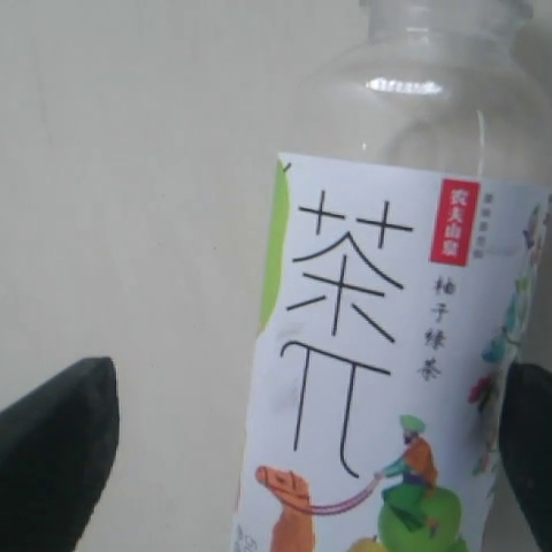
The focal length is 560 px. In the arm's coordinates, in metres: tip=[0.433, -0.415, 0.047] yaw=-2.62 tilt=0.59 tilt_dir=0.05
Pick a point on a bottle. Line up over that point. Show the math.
Bottle: at (413, 200)
Going straight down, the gripper lands at: (326, 396)
Gap right in the image ≈ 0.018 m
Gap up in the image ≈ 0.043 m
Image right, in the arm's axes = (cos(yaw), sin(yaw)) = (cos(-2.62), sin(-2.62)) = (-0.867, -0.498)
Image up, in the arm's axes = (-sin(yaw), cos(yaw)) = (0.498, -0.867)
Move = gap right × image right + gap up × image up = 0.018 × (-0.867, -0.498) + 0.043 × (0.498, -0.867) = (0.006, -0.046) m
New position = tip + move = (0.433, -0.415) + (0.006, -0.046) = (0.439, -0.461) m
Distance to move = √(0.006² + (-0.046)²) = 0.046 m
Lined up already (within 0.02 m)? 0.046 ≥ 0.02, so no
